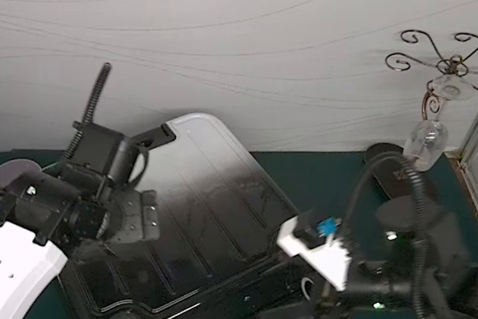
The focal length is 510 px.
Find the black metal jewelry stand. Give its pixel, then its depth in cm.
(391, 170), 118.5 cm
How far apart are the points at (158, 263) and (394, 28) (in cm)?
68.3
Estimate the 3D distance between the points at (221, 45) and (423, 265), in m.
0.696
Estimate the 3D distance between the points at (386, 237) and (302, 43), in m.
0.636
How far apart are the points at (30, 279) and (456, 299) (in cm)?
39.9
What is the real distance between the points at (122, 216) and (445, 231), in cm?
36.0
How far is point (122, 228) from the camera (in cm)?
62.9
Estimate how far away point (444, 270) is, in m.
0.488
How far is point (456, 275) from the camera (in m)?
0.506
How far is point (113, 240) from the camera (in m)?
0.624
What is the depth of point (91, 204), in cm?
49.0
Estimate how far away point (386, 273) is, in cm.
54.9
